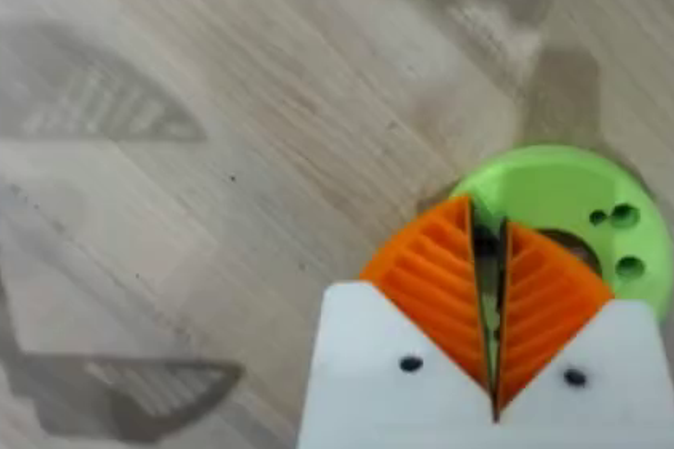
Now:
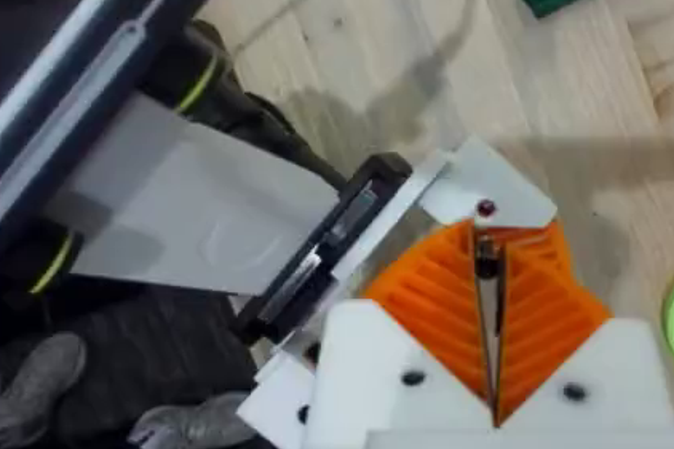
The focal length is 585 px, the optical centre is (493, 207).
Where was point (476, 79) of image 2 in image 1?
out of view
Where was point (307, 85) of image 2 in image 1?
out of view
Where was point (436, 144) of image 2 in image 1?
out of view
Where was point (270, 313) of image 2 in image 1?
out of view
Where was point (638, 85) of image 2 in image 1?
out of view
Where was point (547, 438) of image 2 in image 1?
on the gripper
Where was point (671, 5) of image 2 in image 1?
out of view
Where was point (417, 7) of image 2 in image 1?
out of view
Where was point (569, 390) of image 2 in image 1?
on the gripper
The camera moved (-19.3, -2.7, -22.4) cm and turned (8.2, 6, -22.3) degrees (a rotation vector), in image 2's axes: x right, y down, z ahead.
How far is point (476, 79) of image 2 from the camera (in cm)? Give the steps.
In image 1: out of view, so can't triangulate
Depth ≈ 43.3 cm
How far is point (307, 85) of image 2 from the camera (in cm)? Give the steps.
In image 1: out of view, so can't triangulate
Depth ≈ 43.8 cm
